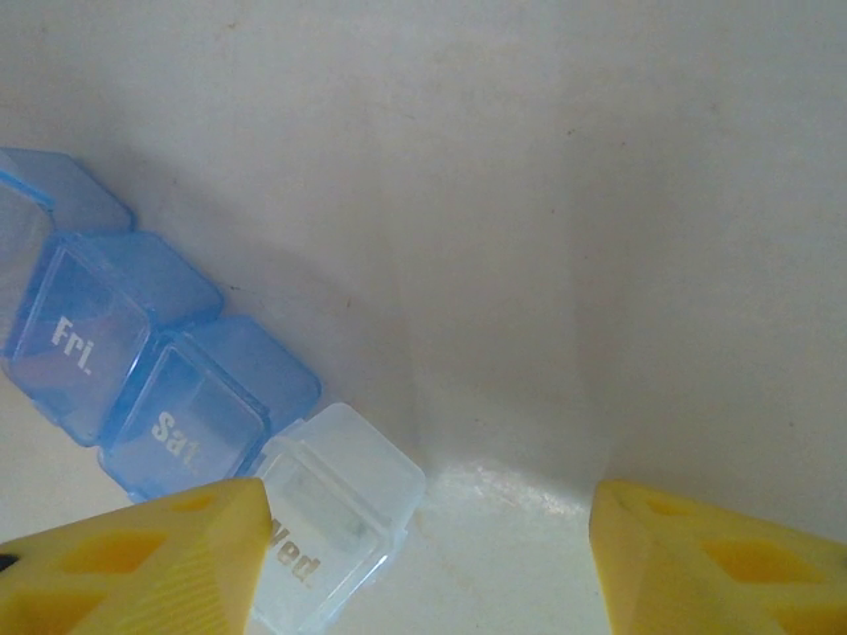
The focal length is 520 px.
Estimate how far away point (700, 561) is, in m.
0.064
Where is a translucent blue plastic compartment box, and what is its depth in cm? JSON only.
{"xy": [103, 294], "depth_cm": 9.7}
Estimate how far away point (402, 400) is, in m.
0.105
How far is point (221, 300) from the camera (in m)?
0.110
